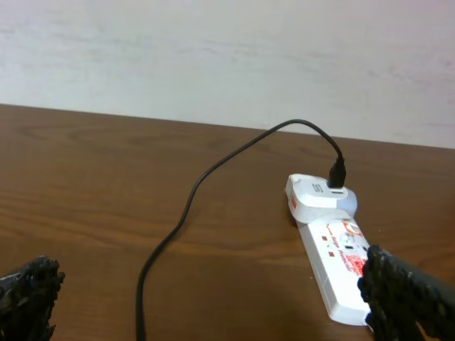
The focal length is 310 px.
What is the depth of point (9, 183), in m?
0.40
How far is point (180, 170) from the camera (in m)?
0.46
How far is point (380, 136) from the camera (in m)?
0.62
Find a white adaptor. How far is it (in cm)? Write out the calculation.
Location: (317, 192)
Endpoints: (313, 176), (364, 318)
Span in the image = sqrt((364 - 313)^2 + (318 - 176)^2) = 151 px
Actual span: about 15.1 cm
Depth = focal length * actual span / span in the image = 310 * 15.1 / 151 = 31.0 cm
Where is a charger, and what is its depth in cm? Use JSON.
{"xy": [336, 174], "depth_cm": 34.3}
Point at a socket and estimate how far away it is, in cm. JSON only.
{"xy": [332, 260], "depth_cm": 29.5}
